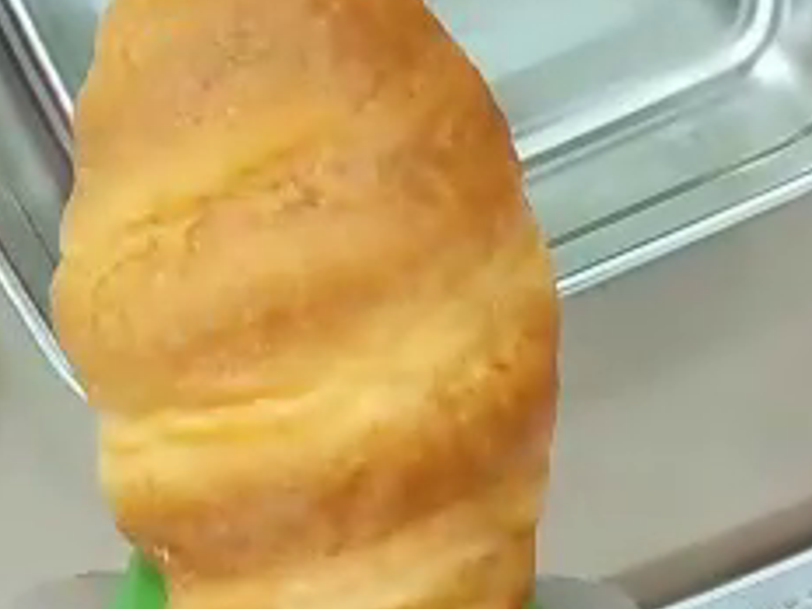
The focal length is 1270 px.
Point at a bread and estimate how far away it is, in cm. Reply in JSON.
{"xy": [306, 309], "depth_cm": 10.1}
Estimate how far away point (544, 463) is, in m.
0.113
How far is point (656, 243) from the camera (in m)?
0.245
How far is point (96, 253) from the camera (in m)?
0.106
